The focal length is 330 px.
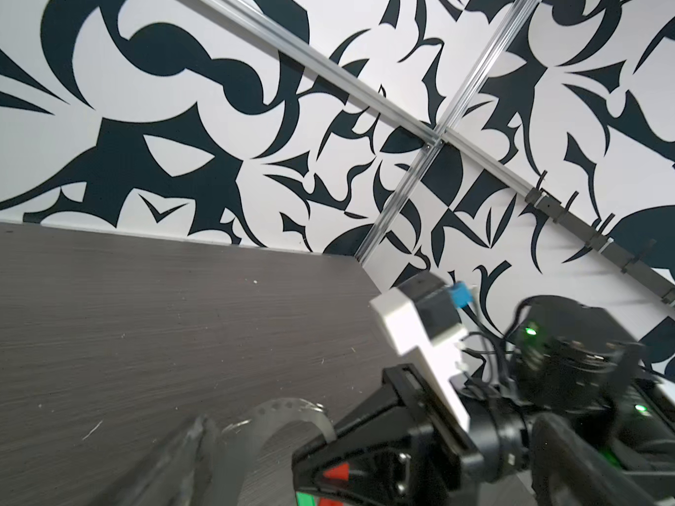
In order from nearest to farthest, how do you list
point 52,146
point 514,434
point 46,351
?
point 514,434 → point 46,351 → point 52,146

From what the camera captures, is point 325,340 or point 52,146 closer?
point 52,146

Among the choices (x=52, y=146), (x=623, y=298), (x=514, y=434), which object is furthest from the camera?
(x=623, y=298)

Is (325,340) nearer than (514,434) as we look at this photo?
No

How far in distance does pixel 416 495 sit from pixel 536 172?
752mm

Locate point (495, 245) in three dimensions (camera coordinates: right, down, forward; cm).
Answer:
(40.1, -1.9, 79.5)

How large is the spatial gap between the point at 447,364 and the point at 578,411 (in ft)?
0.308

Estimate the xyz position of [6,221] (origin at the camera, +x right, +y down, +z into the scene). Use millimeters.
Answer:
(-508, -46, 562)

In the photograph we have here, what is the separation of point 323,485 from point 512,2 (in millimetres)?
1016

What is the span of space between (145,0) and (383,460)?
23.56 inches

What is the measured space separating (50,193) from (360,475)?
62.3cm

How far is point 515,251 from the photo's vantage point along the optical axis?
2.490ft

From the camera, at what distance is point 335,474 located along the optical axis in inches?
8.45

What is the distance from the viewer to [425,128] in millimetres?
861

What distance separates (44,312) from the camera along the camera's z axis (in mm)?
460

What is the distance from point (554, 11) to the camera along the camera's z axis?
0.731m

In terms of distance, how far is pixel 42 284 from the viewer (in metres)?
0.486

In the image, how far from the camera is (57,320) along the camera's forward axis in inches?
18.05

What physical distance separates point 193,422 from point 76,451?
1.251 ft

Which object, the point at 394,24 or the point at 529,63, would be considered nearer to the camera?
the point at 394,24

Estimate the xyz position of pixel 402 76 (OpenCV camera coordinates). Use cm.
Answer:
(15.5, -38.5, 75.3)

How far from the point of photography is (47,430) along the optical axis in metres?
0.370

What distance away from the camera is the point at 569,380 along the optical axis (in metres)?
0.193
